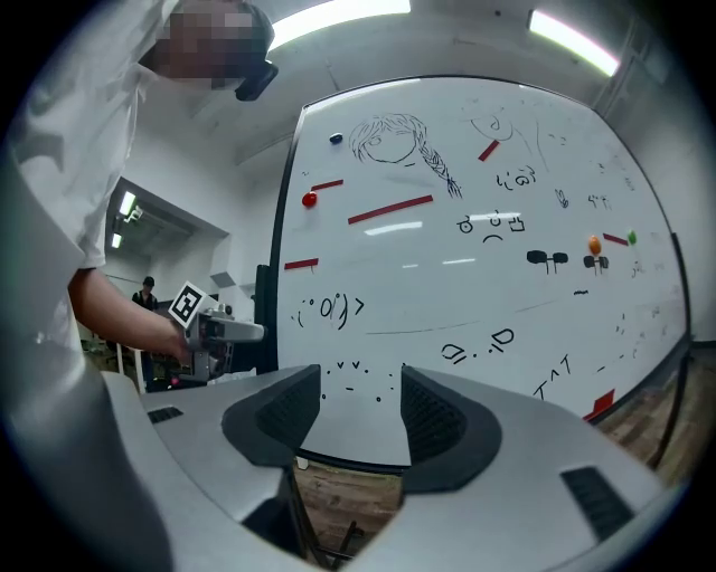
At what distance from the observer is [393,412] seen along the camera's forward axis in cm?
18.3

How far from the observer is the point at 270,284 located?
10.43 inches

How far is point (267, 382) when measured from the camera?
6.7cm

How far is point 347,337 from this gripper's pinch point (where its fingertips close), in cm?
11.3

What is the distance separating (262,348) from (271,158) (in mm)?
2643

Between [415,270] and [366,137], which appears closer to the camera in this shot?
[415,270]

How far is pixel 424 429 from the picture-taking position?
64 millimetres

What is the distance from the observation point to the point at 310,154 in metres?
0.317

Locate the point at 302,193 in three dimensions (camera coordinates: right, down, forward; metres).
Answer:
(-0.111, -0.175, 0.293)

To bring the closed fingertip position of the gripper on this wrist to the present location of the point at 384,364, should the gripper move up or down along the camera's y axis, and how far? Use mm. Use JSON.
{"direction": "down", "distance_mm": 47}

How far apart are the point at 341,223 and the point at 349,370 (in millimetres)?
213

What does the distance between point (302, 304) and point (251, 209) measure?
8.564 feet

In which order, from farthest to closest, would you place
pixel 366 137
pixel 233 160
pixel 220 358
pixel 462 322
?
pixel 233 160 > pixel 366 137 > pixel 220 358 > pixel 462 322

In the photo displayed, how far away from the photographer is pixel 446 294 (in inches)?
7.68

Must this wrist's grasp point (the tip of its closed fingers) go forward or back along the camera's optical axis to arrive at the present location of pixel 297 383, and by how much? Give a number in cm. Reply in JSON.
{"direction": "back", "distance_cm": 3.3}

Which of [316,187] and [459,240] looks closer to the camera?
[459,240]

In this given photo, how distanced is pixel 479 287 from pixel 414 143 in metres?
0.278

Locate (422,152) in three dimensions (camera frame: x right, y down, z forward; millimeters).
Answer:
(109, -233, 243)

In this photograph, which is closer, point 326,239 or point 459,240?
point 459,240

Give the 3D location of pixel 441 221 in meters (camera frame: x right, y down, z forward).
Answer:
(0.112, -0.087, 0.213)

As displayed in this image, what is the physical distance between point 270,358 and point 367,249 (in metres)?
0.227

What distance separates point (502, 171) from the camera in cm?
19.8

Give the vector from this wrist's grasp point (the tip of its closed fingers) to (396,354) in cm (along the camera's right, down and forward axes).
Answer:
(5.2, 3.4, 9.1)

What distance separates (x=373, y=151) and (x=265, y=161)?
8.328 ft

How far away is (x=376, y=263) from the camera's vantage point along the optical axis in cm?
22.7

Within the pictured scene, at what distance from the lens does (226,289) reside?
183.6 cm

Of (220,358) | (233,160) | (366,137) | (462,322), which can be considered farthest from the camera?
(233,160)
